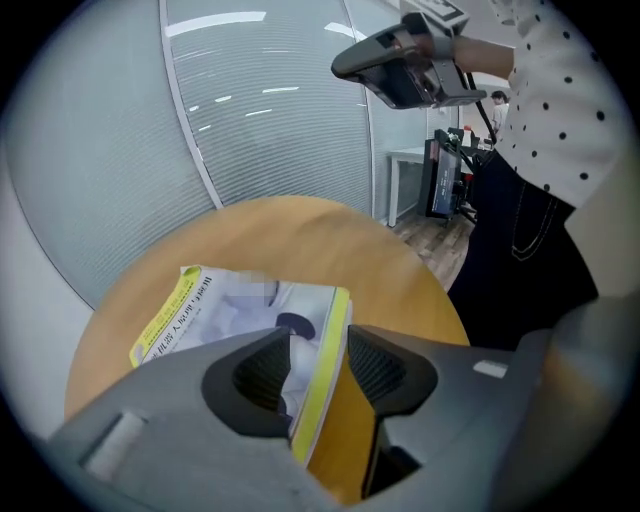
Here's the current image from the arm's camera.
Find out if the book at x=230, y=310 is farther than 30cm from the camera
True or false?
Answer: False
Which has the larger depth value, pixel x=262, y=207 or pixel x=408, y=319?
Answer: Pixel x=262, y=207
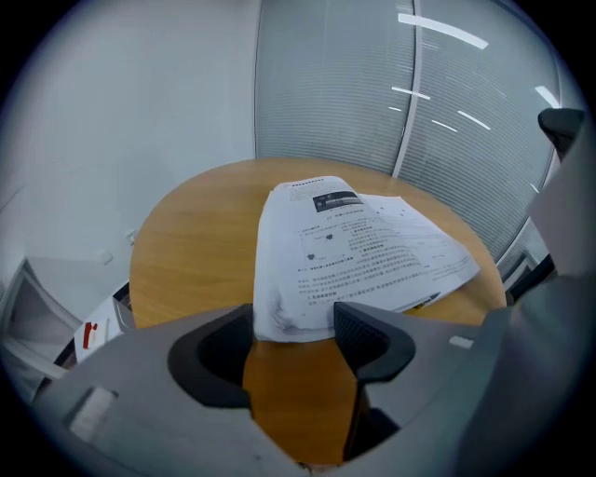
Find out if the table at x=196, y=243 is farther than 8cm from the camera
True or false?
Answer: True
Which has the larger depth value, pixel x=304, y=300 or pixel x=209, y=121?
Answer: Pixel x=209, y=121
